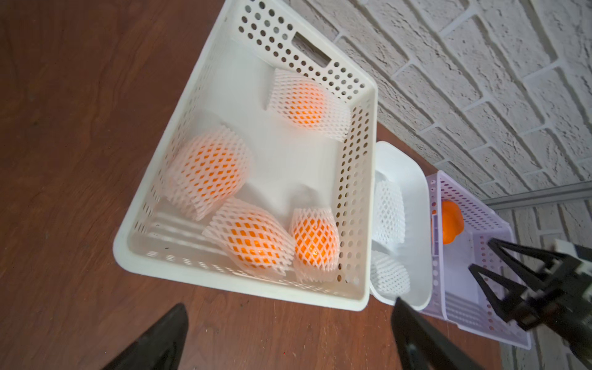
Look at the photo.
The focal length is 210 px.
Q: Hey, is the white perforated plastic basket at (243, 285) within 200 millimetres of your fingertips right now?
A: Yes.
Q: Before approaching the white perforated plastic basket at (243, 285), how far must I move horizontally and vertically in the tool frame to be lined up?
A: 42 millimetres to the left, then 63 millimetres down.
